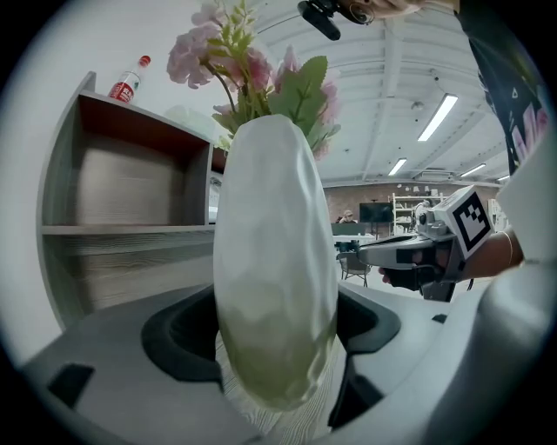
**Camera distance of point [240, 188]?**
8.4 cm.

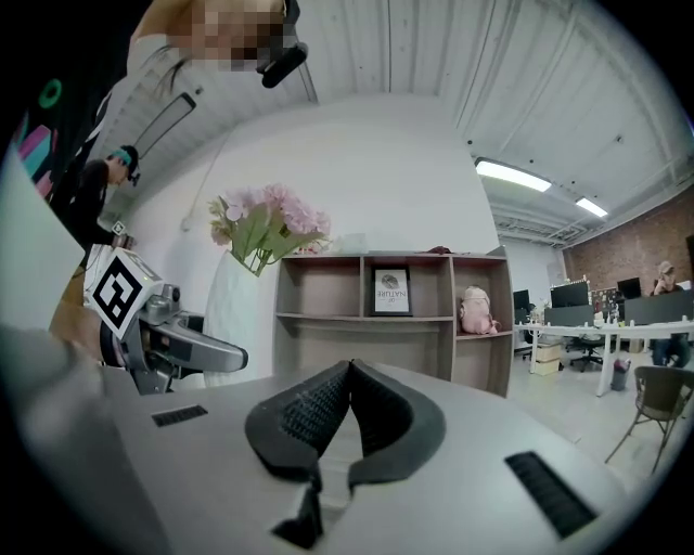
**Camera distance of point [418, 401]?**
6.0 cm.

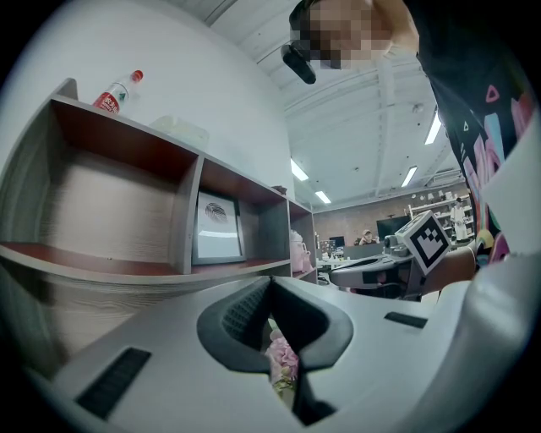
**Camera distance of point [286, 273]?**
40.0 cm.

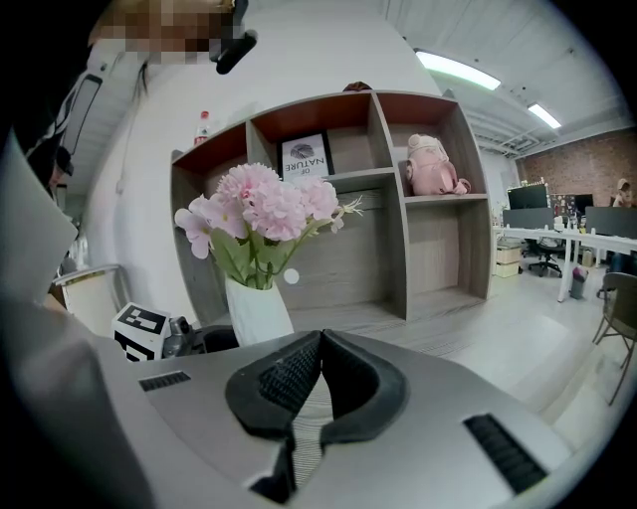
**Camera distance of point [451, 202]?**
30.7 cm.

